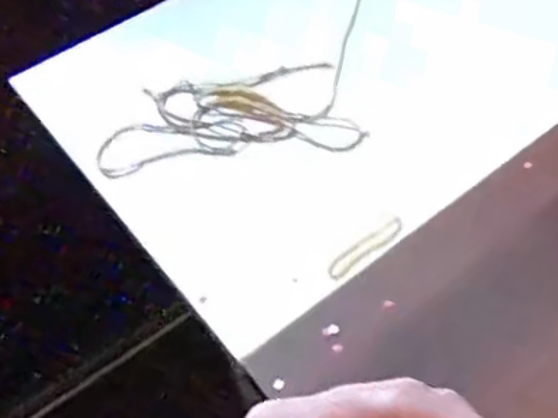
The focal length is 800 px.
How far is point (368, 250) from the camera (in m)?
0.456
